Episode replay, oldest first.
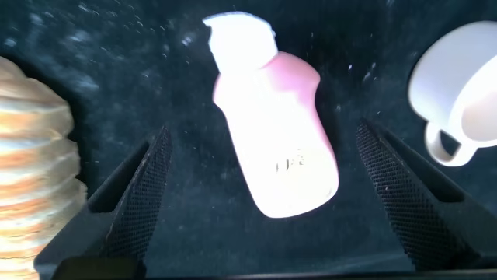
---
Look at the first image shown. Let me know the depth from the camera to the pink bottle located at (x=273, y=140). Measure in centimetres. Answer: Roughly 12.7 centimeters from the viewpoint.
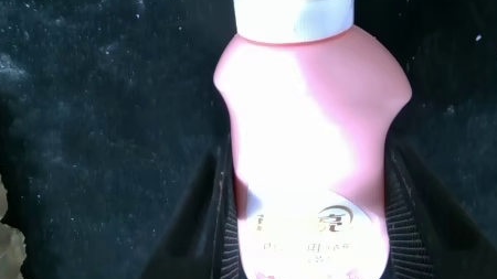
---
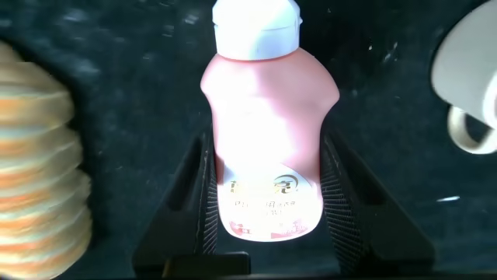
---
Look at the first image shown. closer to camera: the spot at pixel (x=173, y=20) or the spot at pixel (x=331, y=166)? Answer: The spot at pixel (x=173, y=20) is closer.
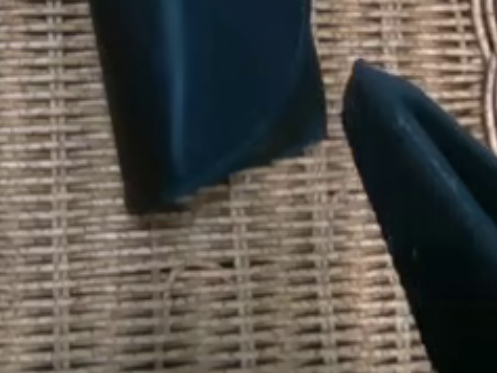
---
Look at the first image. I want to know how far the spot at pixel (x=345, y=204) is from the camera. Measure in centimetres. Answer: I'd say 19.8 centimeters.
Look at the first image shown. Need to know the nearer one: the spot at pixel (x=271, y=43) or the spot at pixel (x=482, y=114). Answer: The spot at pixel (x=271, y=43) is closer to the camera.
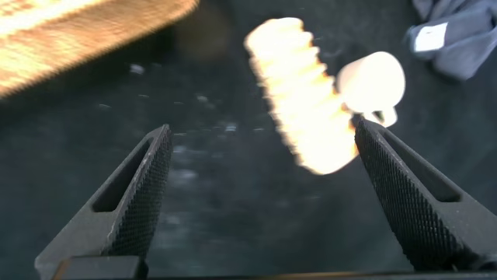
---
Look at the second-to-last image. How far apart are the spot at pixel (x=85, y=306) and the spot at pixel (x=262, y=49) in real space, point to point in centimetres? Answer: ~9.4 centimeters
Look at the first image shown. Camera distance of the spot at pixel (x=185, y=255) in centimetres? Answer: Around 21.0 centimeters.
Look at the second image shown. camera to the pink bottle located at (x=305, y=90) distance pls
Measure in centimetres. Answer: 8.1 centimeters from the camera.
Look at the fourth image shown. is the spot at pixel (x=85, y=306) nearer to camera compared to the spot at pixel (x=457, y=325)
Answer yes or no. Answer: No.
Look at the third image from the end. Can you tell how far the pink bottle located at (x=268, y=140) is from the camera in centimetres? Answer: The depth is 8.9 centimeters.
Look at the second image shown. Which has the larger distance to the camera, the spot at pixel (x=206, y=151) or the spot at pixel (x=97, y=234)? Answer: My answer is the spot at pixel (x=97, y=234).
